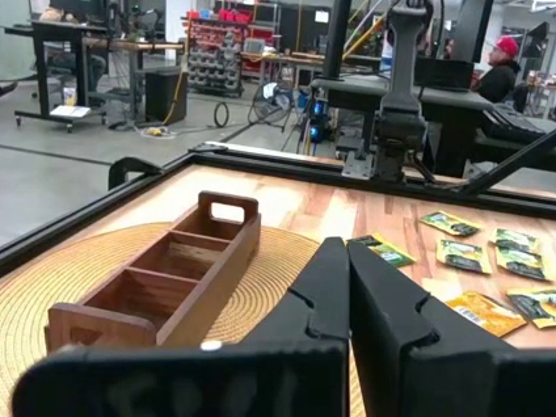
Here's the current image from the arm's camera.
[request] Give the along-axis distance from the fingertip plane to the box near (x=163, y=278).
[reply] 20.6 centimeters.
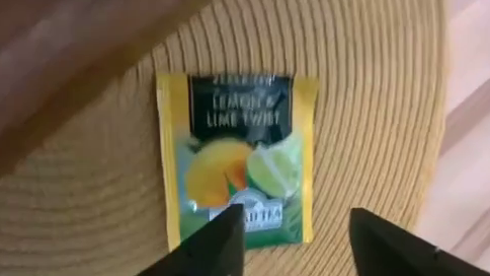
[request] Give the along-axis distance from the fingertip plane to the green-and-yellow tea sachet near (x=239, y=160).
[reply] 3.5 centimeters.
